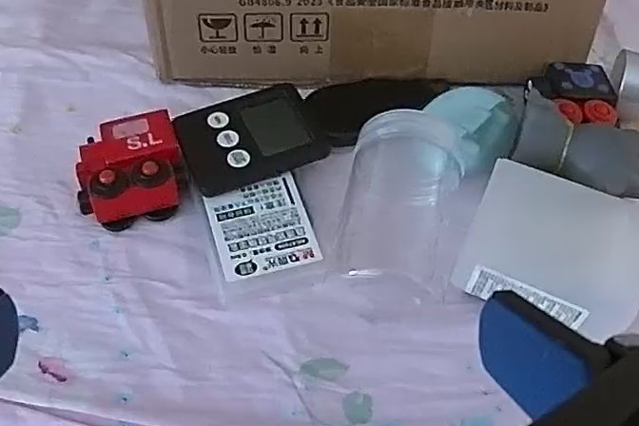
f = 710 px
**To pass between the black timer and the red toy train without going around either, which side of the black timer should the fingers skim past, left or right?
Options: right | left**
left

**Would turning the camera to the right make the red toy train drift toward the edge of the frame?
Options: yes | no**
yes

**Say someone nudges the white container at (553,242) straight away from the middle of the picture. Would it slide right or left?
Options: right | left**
right

